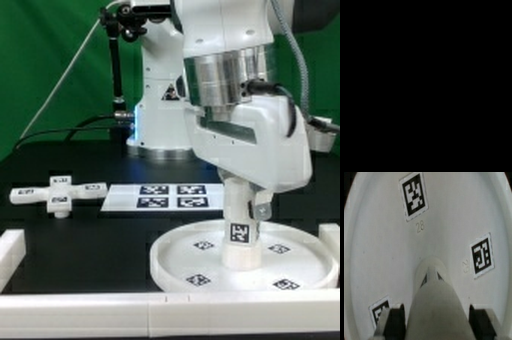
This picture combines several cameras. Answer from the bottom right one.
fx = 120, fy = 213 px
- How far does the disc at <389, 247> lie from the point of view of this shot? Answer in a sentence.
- From the viewpoint of this photo, the disc at <389, 247> is 135 millimetres away.
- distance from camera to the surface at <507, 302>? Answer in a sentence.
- From where the picture was taken, the surface at <507, 302> is about 145 millimetres away.
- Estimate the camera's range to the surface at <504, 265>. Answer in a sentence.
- The camera's distance to the surface at <504, 265> comes out to 143 millimetres.
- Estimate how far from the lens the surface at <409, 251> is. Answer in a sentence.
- From where the picture was taken, the surface at <409, 251> is about 136 millimetres away.
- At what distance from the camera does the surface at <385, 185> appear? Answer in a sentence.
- The surface at <385, 185> appears at a camera distance of 127 millimetres.
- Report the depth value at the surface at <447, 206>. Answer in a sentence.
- The distance between the lens and the surface at <447, 206> is 132 millimetres.
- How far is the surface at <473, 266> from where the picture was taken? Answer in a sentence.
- The surface at <473, 266> lies at roughly 142 millimetres from the camera.
